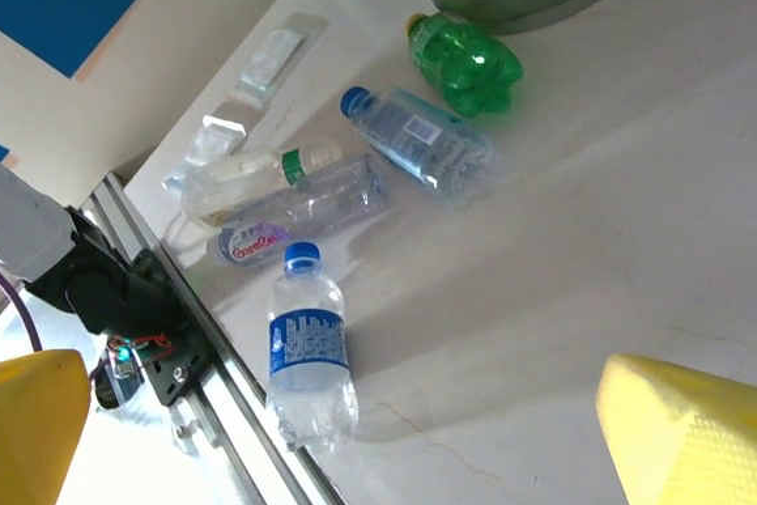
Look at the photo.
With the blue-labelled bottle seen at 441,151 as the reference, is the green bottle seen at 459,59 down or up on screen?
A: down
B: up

B: up

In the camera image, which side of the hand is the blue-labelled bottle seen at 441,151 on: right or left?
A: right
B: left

A: right

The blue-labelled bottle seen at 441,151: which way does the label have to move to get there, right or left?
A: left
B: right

B: right

